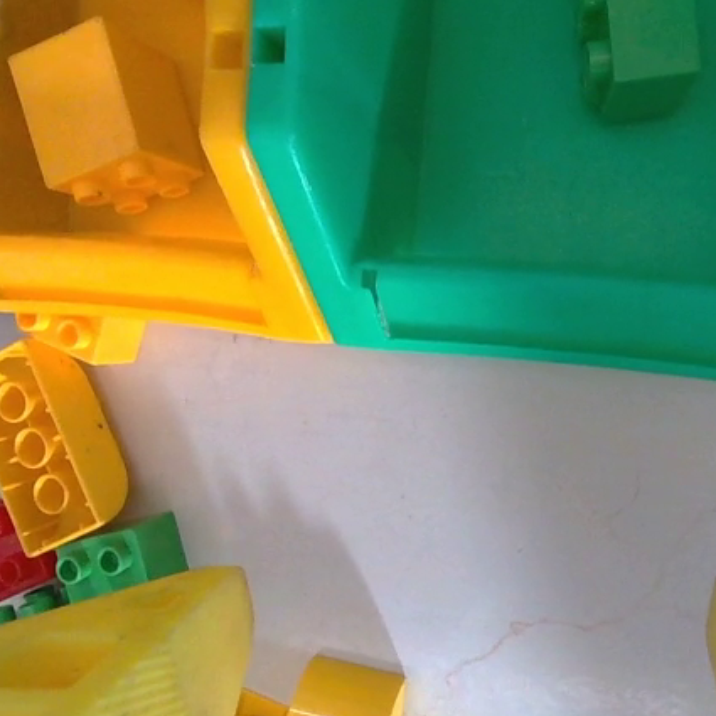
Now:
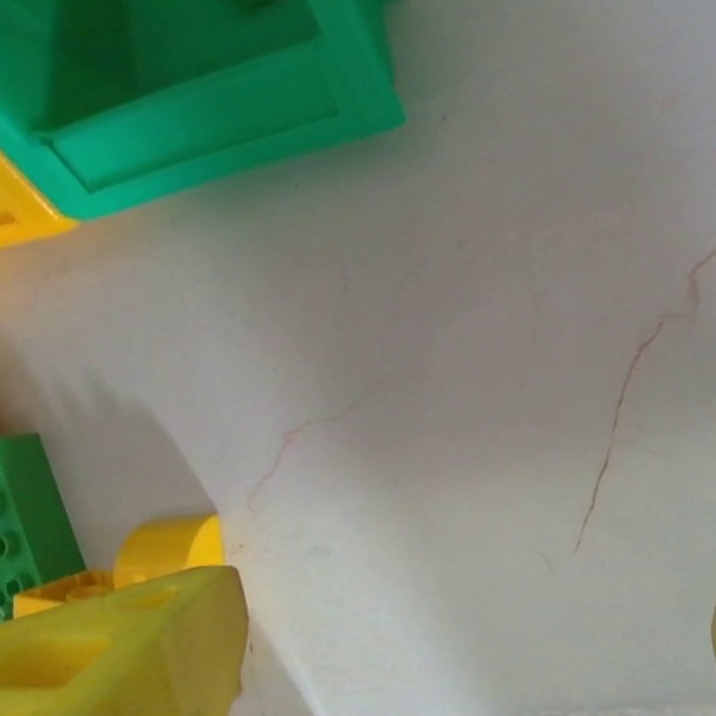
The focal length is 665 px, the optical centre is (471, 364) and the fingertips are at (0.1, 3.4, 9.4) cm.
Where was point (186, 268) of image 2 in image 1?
[427, 397]
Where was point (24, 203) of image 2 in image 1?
[290, 314]
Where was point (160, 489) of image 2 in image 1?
[336, 626]
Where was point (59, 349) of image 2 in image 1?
[232, 428]
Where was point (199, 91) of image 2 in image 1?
[605, 294]
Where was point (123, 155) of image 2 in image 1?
[451, 314]
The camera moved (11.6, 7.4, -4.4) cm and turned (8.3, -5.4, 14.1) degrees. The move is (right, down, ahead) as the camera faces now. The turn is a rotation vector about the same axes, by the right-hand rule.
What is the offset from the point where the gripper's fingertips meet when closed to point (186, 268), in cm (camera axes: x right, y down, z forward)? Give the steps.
Match in image 1: (427, 397)
Lens distortion: small
Without the rotation = (427, 397) rotated by (-8.3, 5.4, -14.1) degrees = (510, 496)
Disparity in x = 510 - 186 = 324 px
Pixels from centre = 510 - 471 = 39 px
Depth = (focal length * move right - pixels from centre * move ahead) / disparity = (665 * 11.6 - 39 * (-4.4)) / 324 = (7714 - (-171.6)) / 324 = 7885.6 / 324 = 24.3 cm
Right of the camera = (x - centre x) * depth / focal length = (186 - 471) * 24.3 / 665 = -10.4 cm
Down from the camera = (y - centre y) * depth / focal length = (268 - 364) * 24.3 / 665 = -3.5 cm
Offset = (right, down, depth) - fingertips = (-10.4, -3.5, 24.3) - (0.1, 3.4, 9.4) = (-10.5, -6.9, 14.9) cm
Between the fingers? no
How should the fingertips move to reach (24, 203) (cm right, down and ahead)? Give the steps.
Match in image 1: (290, 314)
Lens distortion: small
Without the rotation = (290, 314) rotated by (-8.3, 5.4, -14.1) degrees = (360, 447)
Disparity in x = 360 - 24 = 336 px
Pixels from centre = 360 - 471 = -111 px
Depth = (focal length * move right - pixels from centre * move ahead) / disparity = (665 * 11.6 - (-111) * (-4.4)) / 336 = (7714 - 488.4) / 336 = 7225.6 / 336 = 21.5 cm
Right of the camera: about -14.7 cm
Down from the camera: about -5.3 cm
Offset = (right, down, depth) - fingertips = (-14.7, -5.3, 21.5) - (0.1, 3.4, 9.4) = (-14.8, -8.7, 12.1) cm
Between the fingers? no
